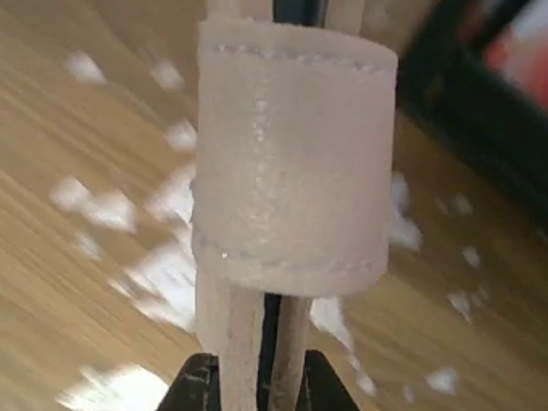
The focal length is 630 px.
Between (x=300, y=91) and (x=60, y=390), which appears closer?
(x=300, y=91)

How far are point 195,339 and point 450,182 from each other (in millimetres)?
104

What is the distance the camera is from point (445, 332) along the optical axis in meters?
0.213

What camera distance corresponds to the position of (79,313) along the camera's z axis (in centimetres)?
22.3

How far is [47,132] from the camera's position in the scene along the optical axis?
241 millimetres

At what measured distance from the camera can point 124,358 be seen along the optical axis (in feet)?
0.713

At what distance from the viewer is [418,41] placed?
191 mm

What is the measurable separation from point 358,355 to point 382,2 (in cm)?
13.4

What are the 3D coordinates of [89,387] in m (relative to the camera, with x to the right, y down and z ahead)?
(-0.063, 0.062, 0.216)

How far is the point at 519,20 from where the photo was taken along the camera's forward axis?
224 millimetres

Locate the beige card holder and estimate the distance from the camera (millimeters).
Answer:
(290, 147), 63 millimeters

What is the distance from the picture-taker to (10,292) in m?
0.226

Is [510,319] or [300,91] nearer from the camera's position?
[300,91]

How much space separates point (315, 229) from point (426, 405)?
0.162 metres

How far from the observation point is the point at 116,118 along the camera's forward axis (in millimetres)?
241

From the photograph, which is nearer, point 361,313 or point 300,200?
point 300,200

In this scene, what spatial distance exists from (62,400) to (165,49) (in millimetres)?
136

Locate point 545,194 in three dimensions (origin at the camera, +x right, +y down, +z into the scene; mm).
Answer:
(81, -3, 189)
